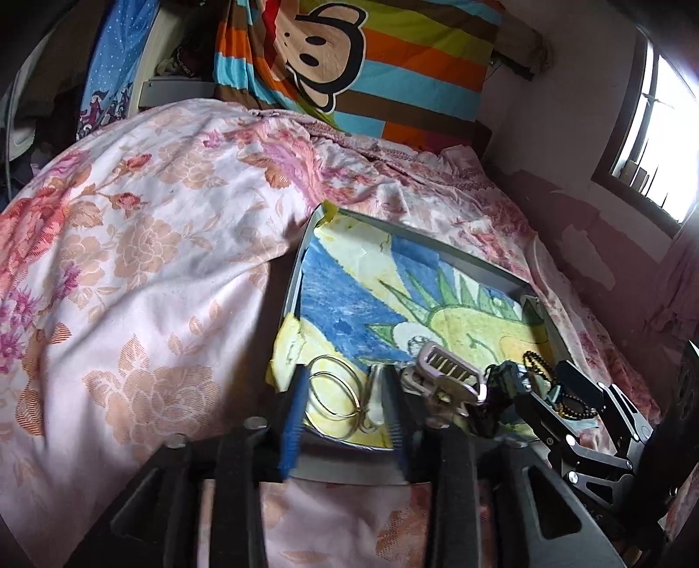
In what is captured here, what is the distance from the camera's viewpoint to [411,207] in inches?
22.70

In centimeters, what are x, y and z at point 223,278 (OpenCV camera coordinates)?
(-8.2, -1.8, 16.8)

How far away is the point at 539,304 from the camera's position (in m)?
0.34

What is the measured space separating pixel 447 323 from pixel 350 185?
1.301 ft

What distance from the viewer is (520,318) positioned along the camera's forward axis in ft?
1.09

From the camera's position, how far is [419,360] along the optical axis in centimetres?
17.9

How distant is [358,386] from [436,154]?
1491 mm

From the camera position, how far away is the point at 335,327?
0.698ft

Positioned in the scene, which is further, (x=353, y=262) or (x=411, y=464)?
(x=353, y=262)

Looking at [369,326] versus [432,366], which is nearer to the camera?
[432,366]

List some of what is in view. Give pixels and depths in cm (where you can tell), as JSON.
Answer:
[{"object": "floral bed cover", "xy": [131, 271], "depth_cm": 13.9}, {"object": "grey tray", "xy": [302, 280]}]

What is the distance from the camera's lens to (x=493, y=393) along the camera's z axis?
0.654 ft

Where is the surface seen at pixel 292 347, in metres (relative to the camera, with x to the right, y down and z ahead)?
(-0.032, 0.026, 0.160)

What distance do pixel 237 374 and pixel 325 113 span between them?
1365 mm

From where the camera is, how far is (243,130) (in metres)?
0.31

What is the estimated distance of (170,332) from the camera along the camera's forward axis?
13.1 centimetres

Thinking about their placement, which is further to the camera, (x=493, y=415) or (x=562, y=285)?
(x=562, y=285)

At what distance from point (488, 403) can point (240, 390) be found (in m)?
0.19
